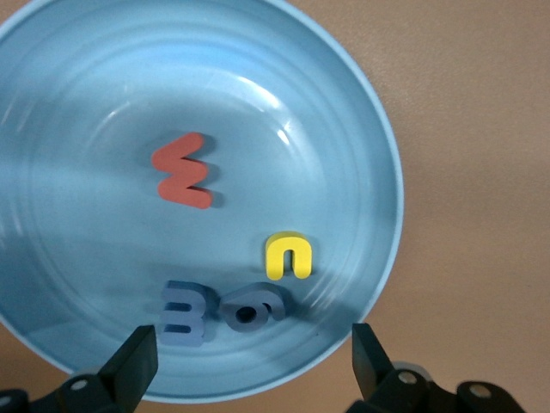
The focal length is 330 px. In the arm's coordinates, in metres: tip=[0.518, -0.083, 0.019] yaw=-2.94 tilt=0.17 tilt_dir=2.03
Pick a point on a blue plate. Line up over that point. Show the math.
Blue plate: pixel (106, 79)
Spot straight below the gripper: (255, 311)
Error right in the image ~ -0.063 m
Error up in the image ~ 0.117 m
Image right, in the arm's axes = (cos(yaw), sin(yaw)) = (cos(-2.94), sin(-2.94)) = (-0.980, -0.200)
Image up, in the arm's axes = (-sin(yaw), cos(yaw)) = (0.200, -0.980)
Move = error right * image right + error up * image up = -0.063 * (-0.980, -0.200) + 0.117 * (0.200, -0.980) = (0.085, -0.102) m
Goal = tip + move = (0.518, -0.083) + (0.085, -0.102) = (0.603, -0.185) m
Distance to move = sqrt(0.085**2 + (-0.102)**2) = 0.133 m
Lined up before the move (within 0.02 m)? 0.133 >= 0.02, so no
